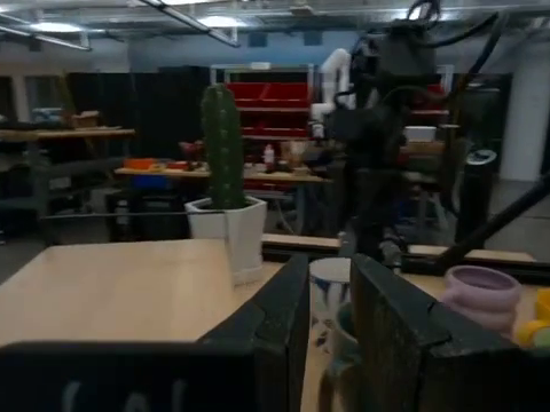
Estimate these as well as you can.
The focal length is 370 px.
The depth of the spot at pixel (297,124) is 3.9 metres.
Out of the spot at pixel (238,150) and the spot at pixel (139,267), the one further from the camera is the spot at pixel (238,150).
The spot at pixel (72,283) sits 0.3 metres from the camera.
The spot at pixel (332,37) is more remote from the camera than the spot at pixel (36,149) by 1.8 metres.
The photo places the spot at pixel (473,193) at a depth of 1.7 metres.
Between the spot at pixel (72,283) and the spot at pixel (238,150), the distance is 0.4 metres.
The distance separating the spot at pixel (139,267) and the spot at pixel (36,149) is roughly 3.5 metres.
